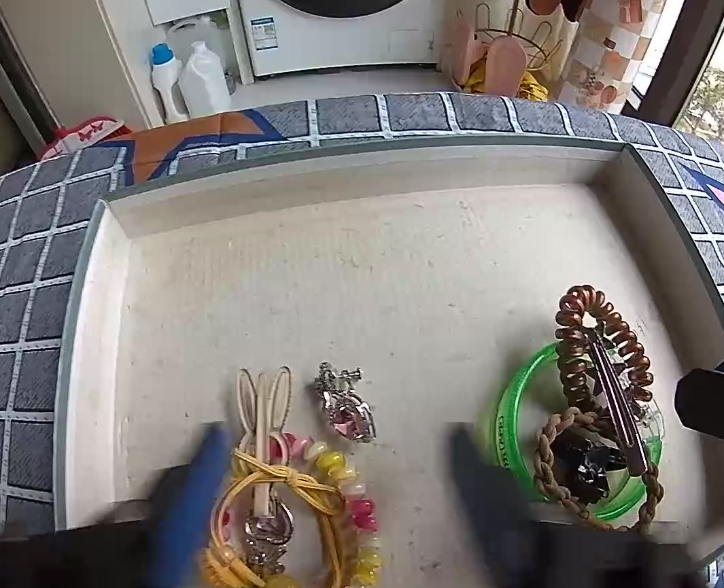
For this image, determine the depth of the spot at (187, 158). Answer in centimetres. 23 cm.
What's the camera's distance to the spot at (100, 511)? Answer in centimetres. 13 cm.
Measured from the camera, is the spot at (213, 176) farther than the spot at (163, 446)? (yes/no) Yes.
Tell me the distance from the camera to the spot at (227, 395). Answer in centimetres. 16 cm.
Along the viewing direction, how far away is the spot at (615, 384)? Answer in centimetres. 14 cm.
